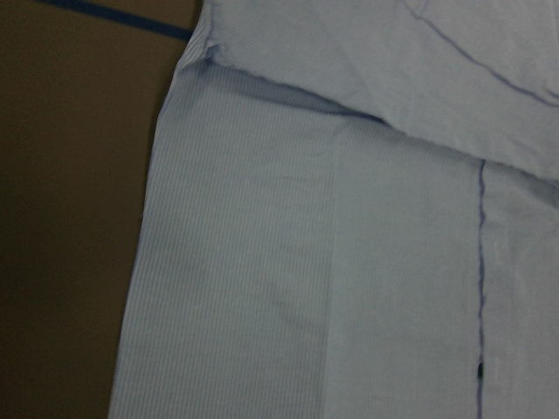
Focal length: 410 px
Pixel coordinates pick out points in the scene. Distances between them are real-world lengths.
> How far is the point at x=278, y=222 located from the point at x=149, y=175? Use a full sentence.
The vector from the point at x=278, y=222 to the point at x=149, y=175 has a length of 0.093 m.
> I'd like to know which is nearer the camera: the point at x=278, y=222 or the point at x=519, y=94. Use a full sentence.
Depth-wise, of the point at x=278, y=222 and the point at x=519, y=94, the nearer is the point at x=278, y=222.
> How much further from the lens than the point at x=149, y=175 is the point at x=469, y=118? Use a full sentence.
The additional distance from the camera to the point at x=469, y=118, beyond the point at x=149, y=175, is 0.086 m.
